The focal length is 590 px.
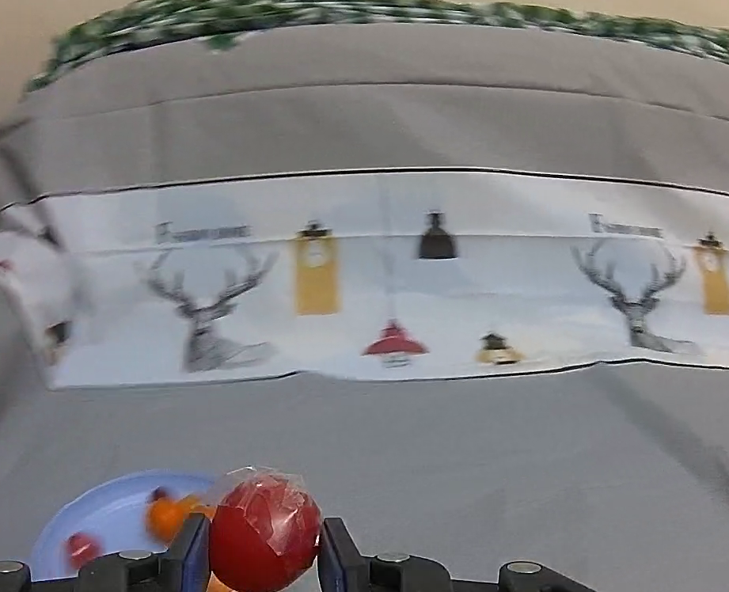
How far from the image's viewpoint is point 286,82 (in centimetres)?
79.8

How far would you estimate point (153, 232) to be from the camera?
0.796m

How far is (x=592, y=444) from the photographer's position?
0.581 m

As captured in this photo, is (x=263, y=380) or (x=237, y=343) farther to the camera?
(x=237, y=343)

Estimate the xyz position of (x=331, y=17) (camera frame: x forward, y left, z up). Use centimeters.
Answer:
(83.6, 3.5, 42.6)

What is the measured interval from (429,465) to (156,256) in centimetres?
48.1

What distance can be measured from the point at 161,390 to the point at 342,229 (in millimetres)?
324

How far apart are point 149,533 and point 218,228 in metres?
0.470

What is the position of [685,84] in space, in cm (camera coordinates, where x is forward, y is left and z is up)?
(80.6, -51.9, 35.2)

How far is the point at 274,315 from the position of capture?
31.11 inches

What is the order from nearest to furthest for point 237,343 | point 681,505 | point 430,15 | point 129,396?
point 681,505 → point 129,396 → point 237,343 → point 430,15

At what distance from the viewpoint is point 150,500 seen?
1.554 ft

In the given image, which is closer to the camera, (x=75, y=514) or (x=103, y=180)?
(x=75, y=514)

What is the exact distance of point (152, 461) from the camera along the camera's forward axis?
0.549 metres

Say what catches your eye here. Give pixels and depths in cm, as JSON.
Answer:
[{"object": "wrapped red round fruit", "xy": [264, 546], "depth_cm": 11.9}, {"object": "plate", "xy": [90, 510], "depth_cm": 45.1}]

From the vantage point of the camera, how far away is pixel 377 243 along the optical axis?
813 millimetres

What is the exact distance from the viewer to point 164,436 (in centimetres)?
59.1

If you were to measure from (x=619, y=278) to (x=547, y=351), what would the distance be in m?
0.174
